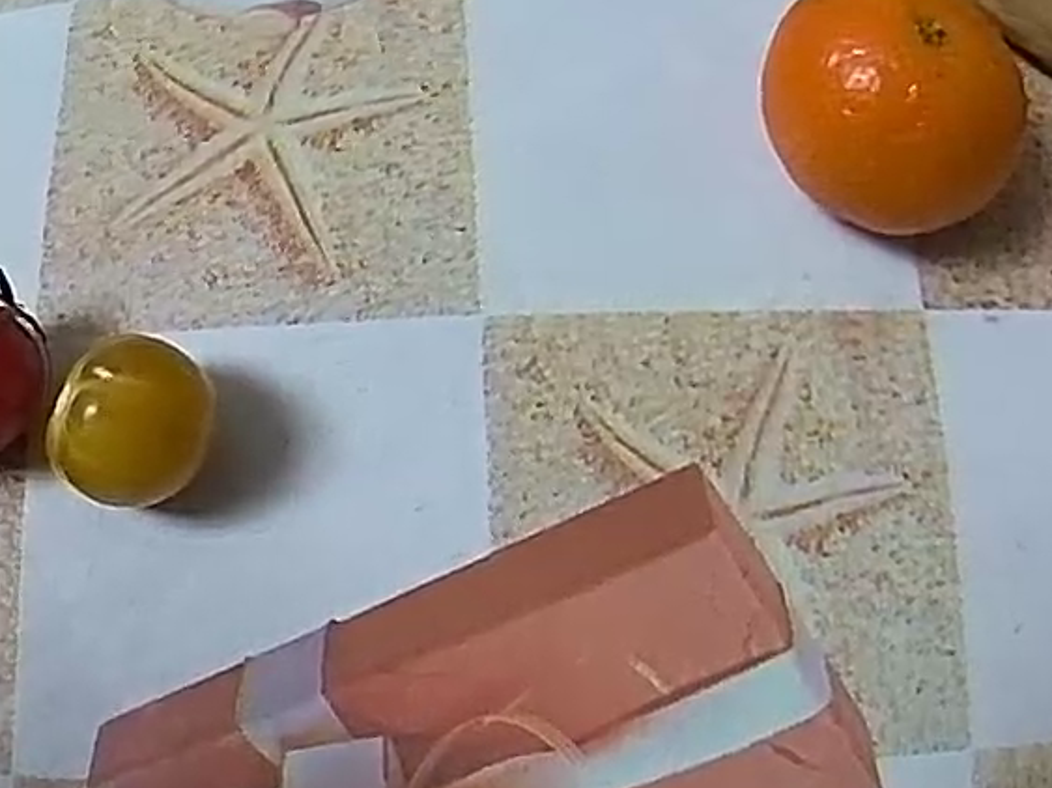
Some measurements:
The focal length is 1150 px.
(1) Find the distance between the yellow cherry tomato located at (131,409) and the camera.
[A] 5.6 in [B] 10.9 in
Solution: A
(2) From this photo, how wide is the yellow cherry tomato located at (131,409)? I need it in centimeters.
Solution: 2.0 cm
